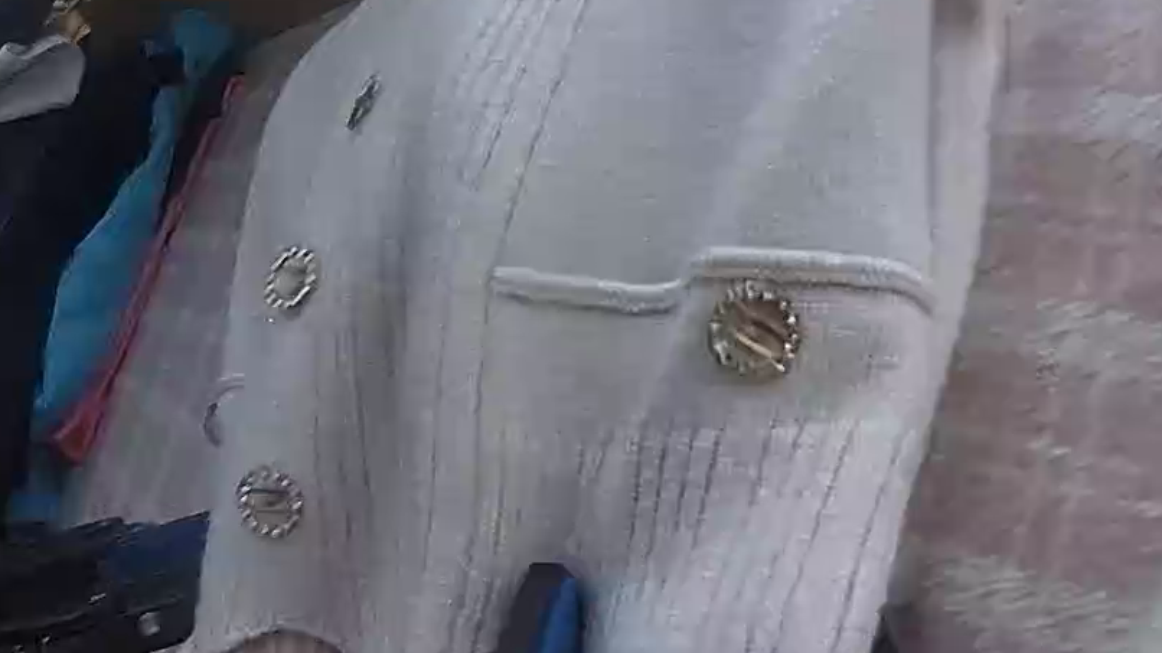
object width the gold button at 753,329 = 1.2 cm.
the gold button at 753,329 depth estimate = 10.7 cm.
